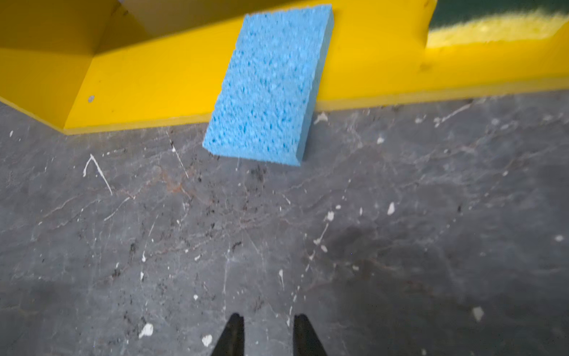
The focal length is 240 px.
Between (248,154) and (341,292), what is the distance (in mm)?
104

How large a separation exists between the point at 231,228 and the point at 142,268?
83 mm

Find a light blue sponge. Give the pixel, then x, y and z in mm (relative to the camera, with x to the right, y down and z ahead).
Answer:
[266,88], at (-14, -62, 183)

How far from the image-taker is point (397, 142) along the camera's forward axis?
6.66 inches

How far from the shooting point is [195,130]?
0.226 metres

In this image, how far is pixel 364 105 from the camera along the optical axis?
184 mm

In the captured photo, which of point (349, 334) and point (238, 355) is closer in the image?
point (238, 355)

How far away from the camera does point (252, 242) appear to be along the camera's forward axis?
173mm

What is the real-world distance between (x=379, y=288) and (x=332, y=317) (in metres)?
0.032

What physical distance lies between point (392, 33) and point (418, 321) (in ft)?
0.586

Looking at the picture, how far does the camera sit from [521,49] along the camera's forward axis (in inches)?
6.14

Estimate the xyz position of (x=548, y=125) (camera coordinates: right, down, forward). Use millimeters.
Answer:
(148, -27, 149)

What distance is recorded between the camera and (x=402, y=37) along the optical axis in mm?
183

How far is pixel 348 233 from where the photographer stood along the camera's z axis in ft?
0.516

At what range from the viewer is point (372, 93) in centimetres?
17.5

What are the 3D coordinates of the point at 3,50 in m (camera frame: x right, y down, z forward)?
(-0.279, -0.119, 0.226)

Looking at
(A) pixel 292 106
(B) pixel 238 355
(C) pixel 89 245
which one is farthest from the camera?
(C) pixel 89 245

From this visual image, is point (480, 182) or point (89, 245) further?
point (89, 245)
